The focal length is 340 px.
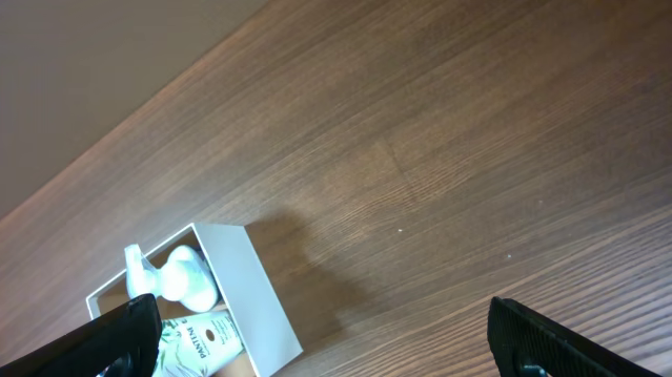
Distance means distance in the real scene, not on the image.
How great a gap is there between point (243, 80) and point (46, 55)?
24.9cm

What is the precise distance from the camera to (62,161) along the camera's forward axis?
59.9 cm

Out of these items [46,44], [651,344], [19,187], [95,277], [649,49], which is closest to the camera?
[651,344]

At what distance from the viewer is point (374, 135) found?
0.44 metres

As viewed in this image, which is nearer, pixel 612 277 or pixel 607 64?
pixel 612 277

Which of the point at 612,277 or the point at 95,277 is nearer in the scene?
the point at 612,277

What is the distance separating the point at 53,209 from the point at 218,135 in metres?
0.37

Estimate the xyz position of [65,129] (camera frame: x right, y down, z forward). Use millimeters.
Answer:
(-442, -96, 546)

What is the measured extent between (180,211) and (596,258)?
53.4 cm

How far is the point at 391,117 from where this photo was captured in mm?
436

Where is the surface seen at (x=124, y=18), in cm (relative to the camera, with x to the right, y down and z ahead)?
(-28.0, -22.5, 44.3)

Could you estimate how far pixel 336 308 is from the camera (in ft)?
1.39

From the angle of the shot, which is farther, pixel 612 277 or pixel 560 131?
pixel 560 131

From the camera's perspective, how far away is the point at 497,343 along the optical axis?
0.09 m

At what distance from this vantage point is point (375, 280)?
1.353 ft

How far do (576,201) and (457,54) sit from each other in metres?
0.22

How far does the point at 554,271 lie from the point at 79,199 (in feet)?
2.39

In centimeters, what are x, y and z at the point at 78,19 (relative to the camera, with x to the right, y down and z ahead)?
(-32.1, -21.1, 41.6)

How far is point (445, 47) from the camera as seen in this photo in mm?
428

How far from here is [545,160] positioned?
1.228 feet

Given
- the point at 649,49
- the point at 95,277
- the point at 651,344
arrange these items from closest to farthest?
the point at 651,344 → the point at 649,49 → the point at 95,277

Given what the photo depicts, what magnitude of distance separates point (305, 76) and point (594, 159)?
36.4cm

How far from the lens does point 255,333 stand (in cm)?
36.5
